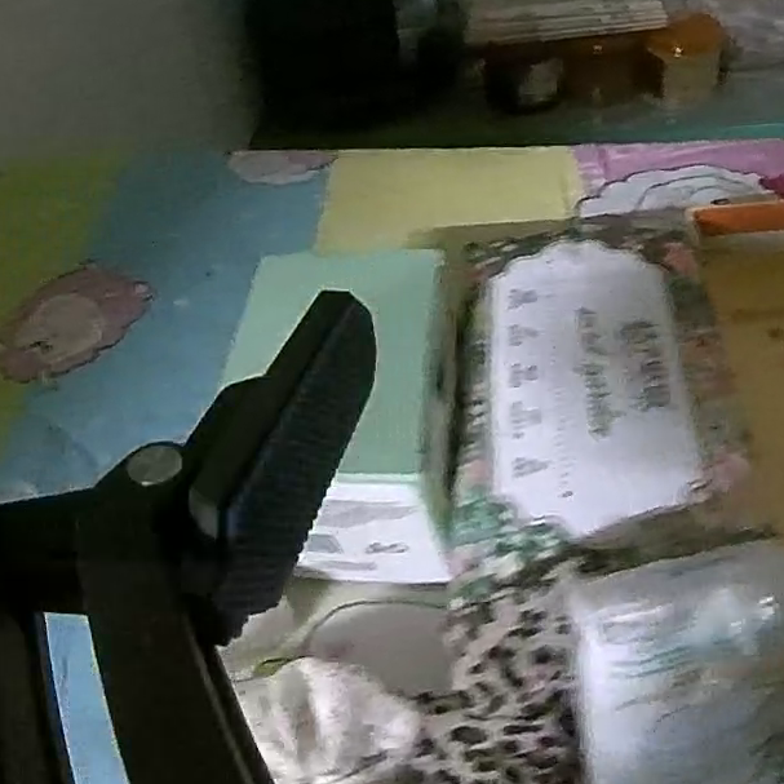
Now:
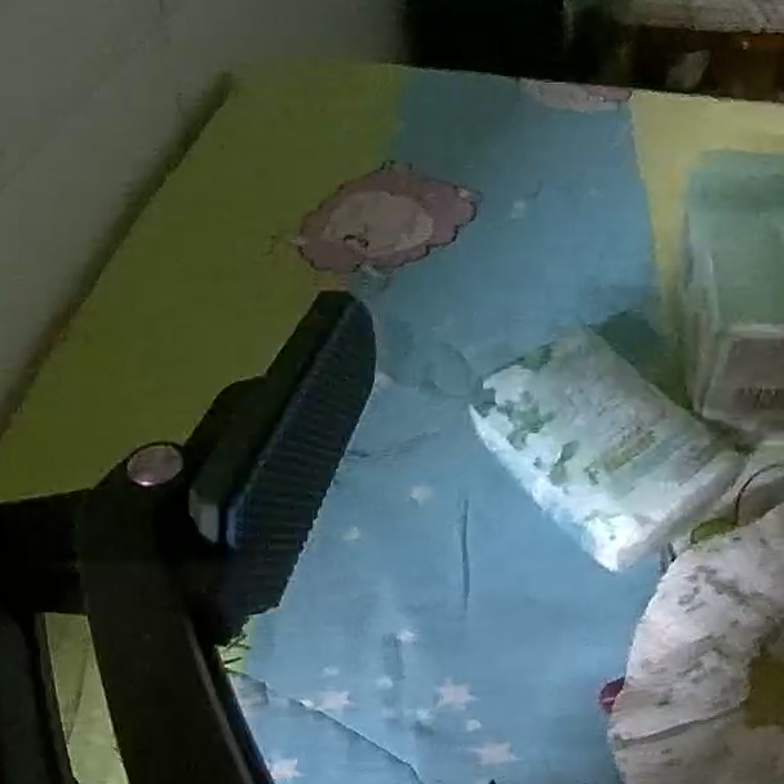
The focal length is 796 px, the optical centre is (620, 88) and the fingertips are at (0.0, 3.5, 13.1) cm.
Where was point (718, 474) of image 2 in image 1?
[287, 610]
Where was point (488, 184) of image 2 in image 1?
[164, 277]
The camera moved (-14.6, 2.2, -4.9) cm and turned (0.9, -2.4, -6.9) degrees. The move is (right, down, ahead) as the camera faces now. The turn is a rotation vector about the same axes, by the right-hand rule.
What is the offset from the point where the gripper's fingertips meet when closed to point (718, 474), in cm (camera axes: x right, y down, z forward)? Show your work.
Same point in image 1: (287, 610)
Lens distortion: too large to triangulate
Depth by eye ≈ 22.2 cm
Right of the camera ≈ 3.0 cm
Down from the camera ≈ 11.8 cm
Offset = (right, down, depth) - fingertips = (3.0, 11.8, 22.2) - (0.0, 3.5, 13.1) = (3.0, 8.3, 9.1) cm
If I closed now, would that point be between the fingertips? no
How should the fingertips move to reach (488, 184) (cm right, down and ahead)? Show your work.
Same point in image 1: (164, 277)
Lens distortion: too large to triangulate
Depth by eye ≈ 37.5 cm
Right of the camera = (x - centre x) · depth / focal length = (488 - 620) · 37.5 / 796 = -6.2 cm
Down from the camera = (y - centre y) · depth / focal length = (184 - 88) · 37.5 / 796 = 4.5 cm
Offset = (right, down, depth) - fingertips = (-6.2, 4.5, 37.5) - (0.0, 3.5, 13.1) = (-6.2, 1.0, 24.4) cm
If I closed now, would that point be between the fingertips? no
